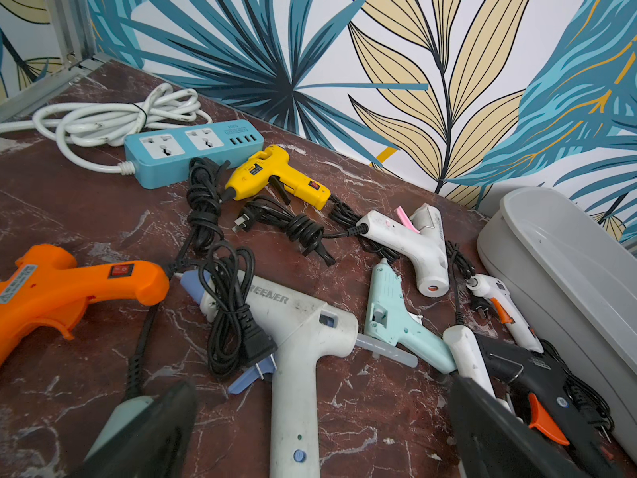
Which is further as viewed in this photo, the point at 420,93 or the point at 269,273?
the point at 420,93

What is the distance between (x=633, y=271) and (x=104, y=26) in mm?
991

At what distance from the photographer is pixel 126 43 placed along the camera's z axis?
41.5 cm

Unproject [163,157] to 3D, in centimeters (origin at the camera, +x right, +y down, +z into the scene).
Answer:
(-16.7, -8.2, 28.9)

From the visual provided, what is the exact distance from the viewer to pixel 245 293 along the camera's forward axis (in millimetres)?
214

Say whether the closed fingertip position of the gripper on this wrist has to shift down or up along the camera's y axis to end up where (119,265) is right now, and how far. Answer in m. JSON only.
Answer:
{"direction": "up", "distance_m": 0.032}

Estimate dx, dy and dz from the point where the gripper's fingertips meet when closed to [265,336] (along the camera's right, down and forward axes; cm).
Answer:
(-4.3, 2.3, 11.8)

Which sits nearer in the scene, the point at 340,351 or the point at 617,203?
the point at 340,351

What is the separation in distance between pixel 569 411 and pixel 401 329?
203 millimetres

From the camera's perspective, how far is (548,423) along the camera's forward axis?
28.1 cm

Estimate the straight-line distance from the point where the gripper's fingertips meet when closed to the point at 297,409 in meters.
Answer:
0.13

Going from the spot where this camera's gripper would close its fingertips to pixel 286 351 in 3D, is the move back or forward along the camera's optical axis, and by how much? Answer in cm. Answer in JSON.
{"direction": "forward", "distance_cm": 12.9}

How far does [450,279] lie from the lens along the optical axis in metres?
0.41

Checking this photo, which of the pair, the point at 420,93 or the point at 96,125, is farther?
the point at 420,93

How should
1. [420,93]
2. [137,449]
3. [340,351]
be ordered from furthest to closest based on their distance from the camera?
[420,93] > [340,351] > [137,449]

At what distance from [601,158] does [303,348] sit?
67.2cm

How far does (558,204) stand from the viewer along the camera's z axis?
556mm

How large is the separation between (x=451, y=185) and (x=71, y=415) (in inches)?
24.91

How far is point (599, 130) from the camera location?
1.558ft

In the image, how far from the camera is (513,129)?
48.1 cm

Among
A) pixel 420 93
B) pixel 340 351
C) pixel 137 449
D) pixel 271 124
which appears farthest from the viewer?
pixel 271 124

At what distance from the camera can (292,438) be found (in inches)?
7.65

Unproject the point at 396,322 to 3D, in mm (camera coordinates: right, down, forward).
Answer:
(86, 86, 292)

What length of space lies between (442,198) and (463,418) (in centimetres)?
51.2

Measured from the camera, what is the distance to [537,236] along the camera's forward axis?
0.59 meters

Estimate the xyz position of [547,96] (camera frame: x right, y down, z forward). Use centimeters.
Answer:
(38.2, -22.2, 43.8)

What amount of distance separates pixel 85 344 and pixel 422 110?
20.63 inches
